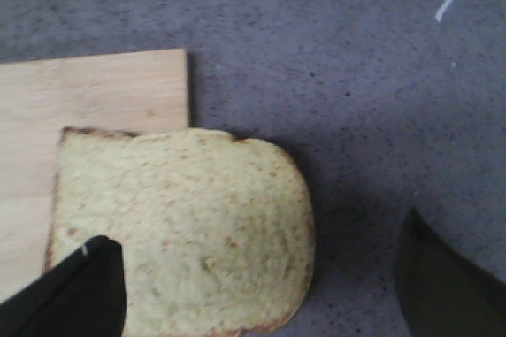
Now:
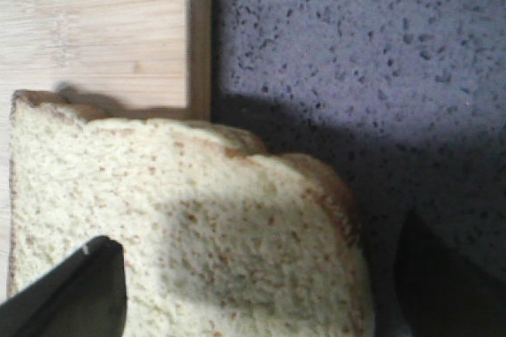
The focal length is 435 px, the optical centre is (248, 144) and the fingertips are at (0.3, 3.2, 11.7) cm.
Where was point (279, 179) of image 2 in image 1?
[262, 148]
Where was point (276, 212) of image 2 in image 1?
[262, 164]
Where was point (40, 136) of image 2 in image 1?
[89, 152]
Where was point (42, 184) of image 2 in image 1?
[88, 185]
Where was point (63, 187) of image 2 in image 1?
[108, 183]
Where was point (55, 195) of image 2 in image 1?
[100, 190]
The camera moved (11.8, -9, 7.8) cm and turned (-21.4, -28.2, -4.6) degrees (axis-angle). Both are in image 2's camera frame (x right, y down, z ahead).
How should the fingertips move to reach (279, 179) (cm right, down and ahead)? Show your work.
In image 1: (262, 148)
Lens distortion: small
Without the rotation = (262, 148) rotated by (21.4, 28.2, 4.6) degrees = (521, -27)
Shift in x = 521 − 279 = 242 px
Pixels from centre = 521 − 248 = 273 px
Depth = (focal length × move right − pixels from centre × move ahead) / shift = (435 × 11.8 − 273 × 7.8) / 242 = (5133 − 2129.4) / 242 = 3003.6 / 242 = 12.4 cm
Right of the camera = (x − centre x) × depth / focal length = (279 − 248) × 12.4 / 435 = 0.9 cm
Down from the camera = (y − centre y) × depth / focal length = (179 − 144) × 12.4 / 435 = 1.0 cm
Offset = (right, down, depth) − fingertips = (0.9, 1.0, 12.4) − (0.3, 3.2, 11.7) = (0.6, -2.2, 0.7) cm
Would closing now pinch that exact spot? maybe
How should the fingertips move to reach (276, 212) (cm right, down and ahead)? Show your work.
In image 1: (262, 164)
Lens distortion: small
Without the rotation = (262, 164) rotated by (21.4, 28.2, 4.6) degrees = (516, -6)
Shift in x = 516 − 276 = 240 px
Pixels from centre = 516 − 248 = 268 px
Depth = (focal length × move right − pixels from centre × move ahead) / shift = (435 × 11.8 − 268 × 7.8) / 240 = (5133 − 2090.4) / 240 = 3042.6 / 240 = 12.7 cm
Right of the camera = (x − centre x) × depth / focal length = (276 − 248) × 12.7 / 435 = 0.8 cm
Down from the camera = (y − centre y) × depth / focal length = (212 − 144) × 12.7 / 435 = 2.0 cm
Offset = (right, down, depth) − fingertips = (0.8, 2.0, 12.7) − (0.3, 3.2, 11.7) = (0.5, -1.2, 1.0) cm
Would closing now pinch that exact spot? maybe
